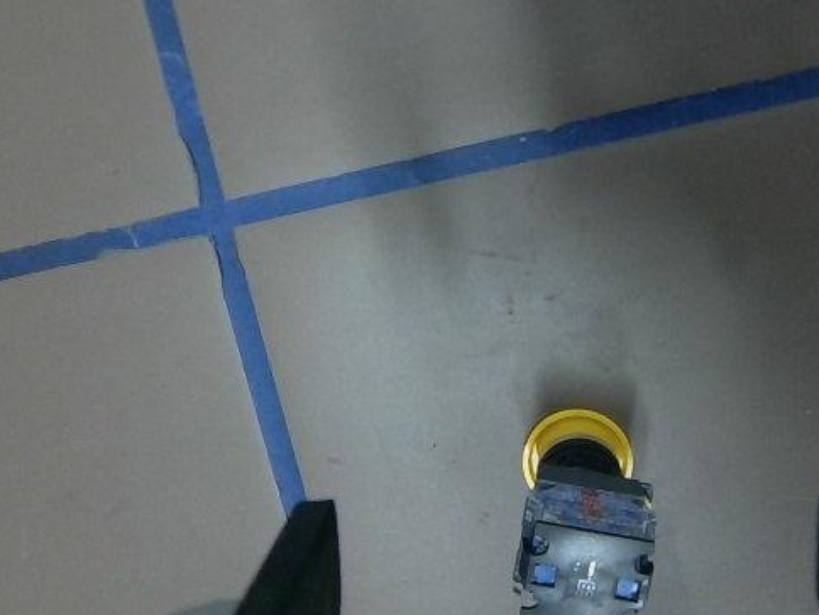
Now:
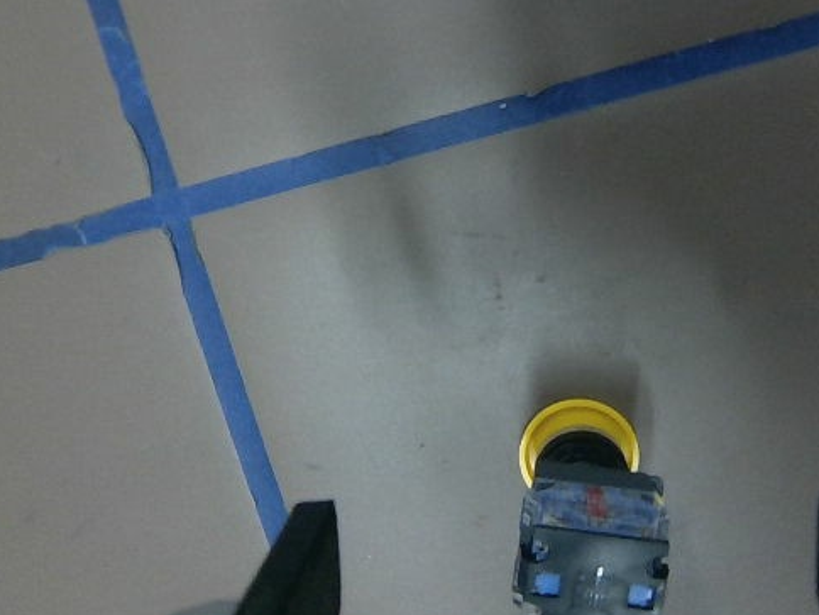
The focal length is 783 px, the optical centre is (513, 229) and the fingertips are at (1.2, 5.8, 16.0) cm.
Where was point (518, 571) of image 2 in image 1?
[519, 562]
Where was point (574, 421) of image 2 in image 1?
[575, 429]
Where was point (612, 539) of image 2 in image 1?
[604, 536]
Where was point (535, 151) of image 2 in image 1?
[550, 181]
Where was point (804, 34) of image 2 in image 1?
[799, 87]
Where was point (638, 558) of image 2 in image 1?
[627, 554]
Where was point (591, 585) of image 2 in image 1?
[584, 577]
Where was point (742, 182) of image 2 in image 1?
[738, 217]
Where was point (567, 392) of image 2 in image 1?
[570, 402]
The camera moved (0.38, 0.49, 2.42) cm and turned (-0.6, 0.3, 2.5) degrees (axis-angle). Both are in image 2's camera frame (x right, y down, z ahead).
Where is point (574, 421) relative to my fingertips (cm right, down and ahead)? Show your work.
In image 1: (575, 429)
Lens distortion: small
With the camera's turn undone = (575, 429) rotated by (0.6, -0.3, -2.5) degrees = (579, 417)
Disparity in x = 579 − 574 = 5 px, too small to triangulate
Estimated depth ≈ 25.1 cm
Right of the camera = (x − centre x) × depth ÷ focal length = (574 − 513) × 25.1 ÷ 783 = 2.0 cm
Down from the camera = (y − centre y) × depth ÷ focal length = (421 − 229) × 25.1 ÷ 783 = 6.2 cm
From the fingertips = (right, down, depth) − fingertips = (2.0, 6.2, 25.1) − (1.2, 5.8, 16.0) = (0.8, 0.4, 9.1) cm
Between the fingers? no
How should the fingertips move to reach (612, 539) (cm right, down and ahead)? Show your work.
In image 1: (604, 536)
Lens distortion: small
With the camera's turn undone = (604, 536) rotated by (0.6, -0.3, -2.5) degrees = (613, 522)
Disparity in y = 522 − 539 = -17 px
Pixels from centre = 522 − 229 = 293 px
Depth = (focal length × move down − pixels from centre × move ahead) ÷ disparity = (783 × 0.49 − 293 × 2.42) ÷ (-17) = (383.67 − 709.06) ÷ (-17) = -325.39 ÷ (-17) = 19.1 cm
Right of the camera = (x − centre x) × depth ÷ focal length = (612 − 513) × 19.1 ÷ 783 = 2.4 cm
Down from the camera = (y − centre y) × depth ÷ focal length = (539 − 229) × 19.1 ÷ 783 = 7.6 cm
From the fingertips = (right, down, depth) − fingertips = (2.4, 7.6, 19.1) − (1.2, 5.8, 16.0) = (1.2, 1.8, 3.1) cm
Between the fingers? no
